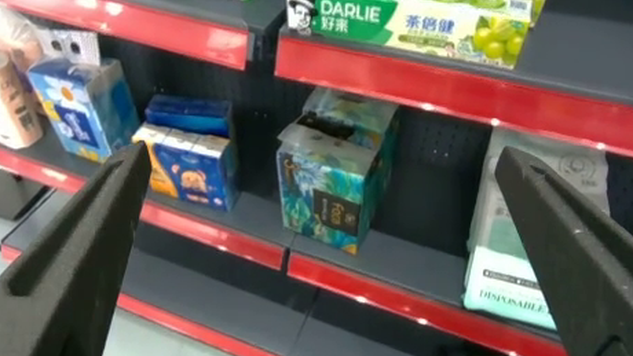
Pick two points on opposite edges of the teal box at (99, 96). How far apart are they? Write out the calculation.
Real span ≈ 14.1 cm
Opposite edges: (51, 121), (126, 84)
Span in pixels = √((126 − 51)² + (121 − 84)²) = 84 px
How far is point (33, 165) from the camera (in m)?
0.800
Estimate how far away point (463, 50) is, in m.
0.389
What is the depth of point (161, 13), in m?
0.460
